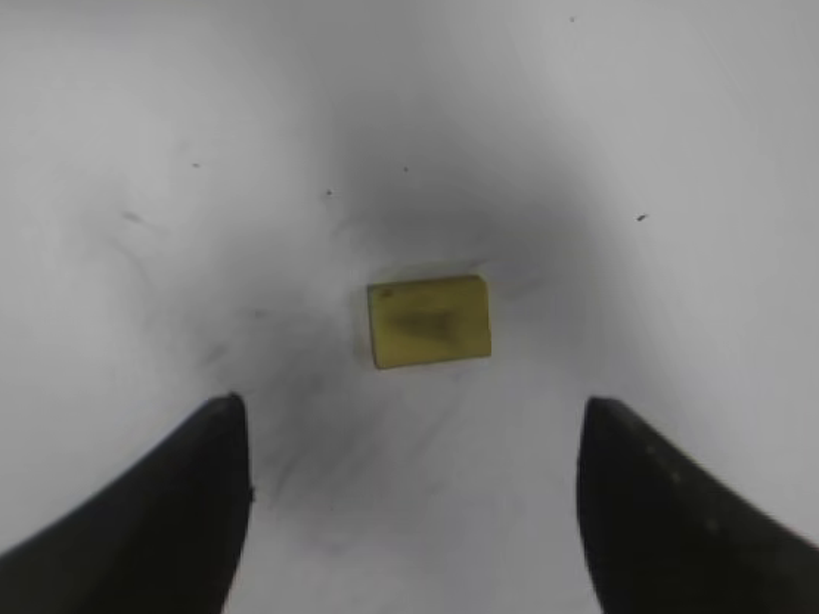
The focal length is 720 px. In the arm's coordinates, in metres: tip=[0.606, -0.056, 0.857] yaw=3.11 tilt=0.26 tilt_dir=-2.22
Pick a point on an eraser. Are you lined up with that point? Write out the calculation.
Eraser: at (430, 322)
Where the gripper would land: (365, 331)
Gap right in the image ≈ 0.017 m
Gap up in the image ≈ 0.002 m
Image right, in the arm's axes = (cos(yaw), sin(yaw)) = (cos(3.11), sin(3.11)) = (-1.000, 0.032)
Image up, in the arm's axes = (-sin(yaw), cos(yaw)) = (-0.032, -1.000)
Move = gap right × image right + gap up × image up = 0.017 × (-1.000, 0.032) + 0.002 × (-0.032, -1.000) = (-0.017, -0.001) m
New position = tip + move = (0.606, -0.056) + (-0.017, -0.001) = (0.589, -0.057) m
Distance to move = √((-0.017)² + (-0.001)²) = 0.017 m
Lined up (within 0.02 m)? 0.017 < 0.02, so yes
